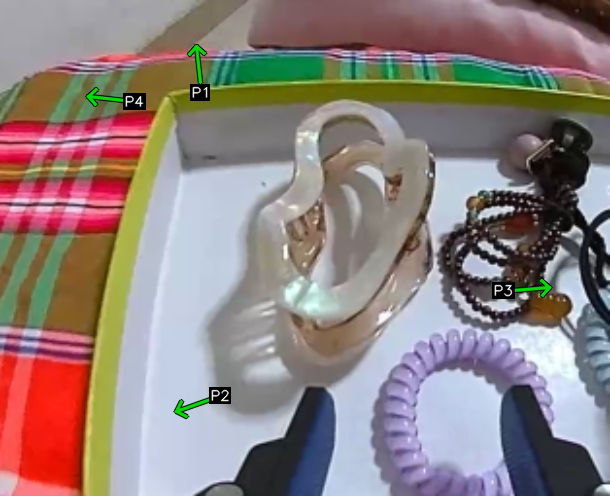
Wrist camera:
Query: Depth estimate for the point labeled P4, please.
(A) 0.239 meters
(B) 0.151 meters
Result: A
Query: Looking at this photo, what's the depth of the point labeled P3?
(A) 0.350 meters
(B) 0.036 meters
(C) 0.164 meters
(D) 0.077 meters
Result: C
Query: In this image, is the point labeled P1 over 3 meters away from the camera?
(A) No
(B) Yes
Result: A
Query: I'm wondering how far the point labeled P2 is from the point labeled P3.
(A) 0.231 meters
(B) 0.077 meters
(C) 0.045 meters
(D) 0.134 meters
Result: D
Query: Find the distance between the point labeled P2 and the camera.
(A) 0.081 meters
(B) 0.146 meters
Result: B
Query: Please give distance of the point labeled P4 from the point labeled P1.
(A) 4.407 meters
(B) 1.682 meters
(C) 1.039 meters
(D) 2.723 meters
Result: C
